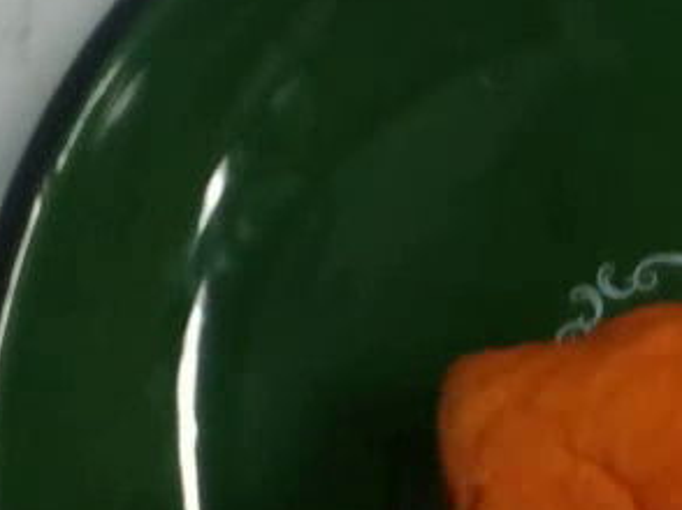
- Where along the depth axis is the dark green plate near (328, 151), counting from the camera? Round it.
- 0.22 meters
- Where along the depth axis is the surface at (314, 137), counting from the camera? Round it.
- 0.22 meters
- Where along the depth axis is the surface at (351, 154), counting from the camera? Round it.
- 0.22 meters
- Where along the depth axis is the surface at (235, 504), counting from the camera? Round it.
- 0.22 meters
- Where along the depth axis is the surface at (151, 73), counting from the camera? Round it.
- 0.21 meters
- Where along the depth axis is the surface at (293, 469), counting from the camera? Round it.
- 0.22 meters
